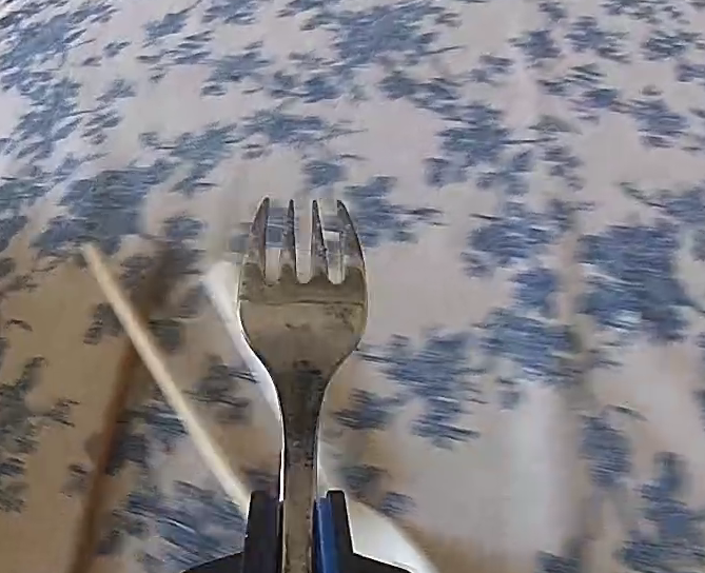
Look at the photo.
> Is it the spot at (472, 249) or the spot at (588, 567) that's farther from the camera?
The spot at (472, 249).
> Which is the more faraway one, the spot at (677, 469) or the spot at (416, 114)?
The spot at (416, 114).
> Can you measure the spot at (588, 567) to the spot at (472, 249) in inches?
Approx. 5.1 in.
> what is distance of the spot at (132, 51) to the camera
(Unit: inches)
Approx. 14.6 in.
> If I'm looking through this camera, how far away is the spot at (338, 329) in inches?
Approx. 5.4 in.
> Where along the depth axis is the spot at (219, 516), counting from the camera in inches?
Approx. 7.4 in.
